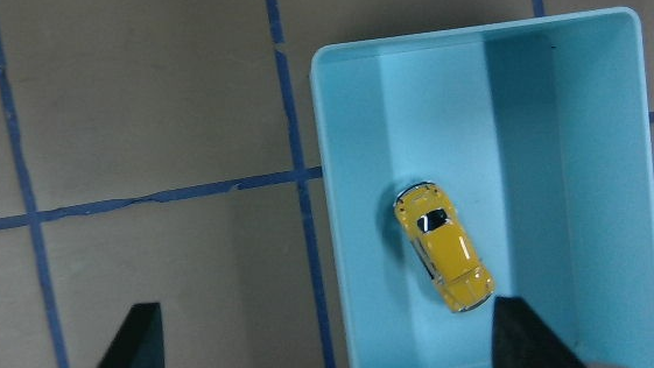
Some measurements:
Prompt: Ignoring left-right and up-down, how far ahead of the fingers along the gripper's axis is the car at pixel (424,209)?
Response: 29.5 cm

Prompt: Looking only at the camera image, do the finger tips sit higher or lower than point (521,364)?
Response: higher

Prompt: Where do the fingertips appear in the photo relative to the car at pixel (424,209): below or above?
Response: below

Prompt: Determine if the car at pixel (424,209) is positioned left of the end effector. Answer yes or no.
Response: no

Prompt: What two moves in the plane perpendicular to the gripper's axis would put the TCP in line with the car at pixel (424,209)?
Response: 10.5 cm right, 5.0 cm down

